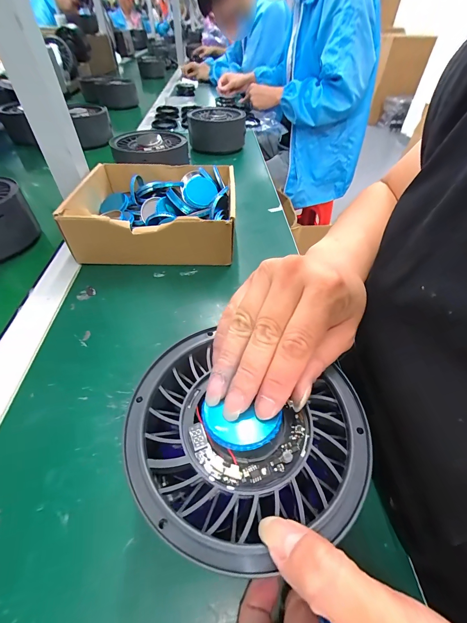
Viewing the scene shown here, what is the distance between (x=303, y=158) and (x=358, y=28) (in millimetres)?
381

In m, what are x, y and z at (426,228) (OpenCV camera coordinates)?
(0.127, -0.054, 0.184)

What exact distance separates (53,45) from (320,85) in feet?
3.37

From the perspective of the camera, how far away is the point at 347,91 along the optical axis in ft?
2.96

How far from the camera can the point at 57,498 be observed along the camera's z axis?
0.19m

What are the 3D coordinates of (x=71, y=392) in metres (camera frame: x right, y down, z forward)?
(-0.144, 0.072, 0.248)

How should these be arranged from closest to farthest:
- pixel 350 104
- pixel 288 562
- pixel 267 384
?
pixel 288 562, pixel 267 384, pixel 350 104

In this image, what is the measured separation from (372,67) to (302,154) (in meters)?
0.32

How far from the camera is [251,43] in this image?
51.94 inches

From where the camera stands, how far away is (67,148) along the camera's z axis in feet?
1.27

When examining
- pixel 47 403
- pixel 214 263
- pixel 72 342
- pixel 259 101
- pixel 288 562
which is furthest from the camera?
pixel 259 101

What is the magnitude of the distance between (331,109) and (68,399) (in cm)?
112.4

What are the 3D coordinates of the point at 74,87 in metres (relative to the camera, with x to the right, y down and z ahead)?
(-0.633, -0.892, 1.115)

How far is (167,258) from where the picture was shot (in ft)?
1.20

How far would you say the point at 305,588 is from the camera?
103 millimetres

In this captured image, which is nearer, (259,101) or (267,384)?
(267,384)

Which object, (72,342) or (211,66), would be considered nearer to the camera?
(72,342)

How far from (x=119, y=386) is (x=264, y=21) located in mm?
1741

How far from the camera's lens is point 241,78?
1.20m

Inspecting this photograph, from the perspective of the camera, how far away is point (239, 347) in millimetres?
171

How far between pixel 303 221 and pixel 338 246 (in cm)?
166.2

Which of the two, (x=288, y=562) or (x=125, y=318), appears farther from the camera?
(x=125, y=318)

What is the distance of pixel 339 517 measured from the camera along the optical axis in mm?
131
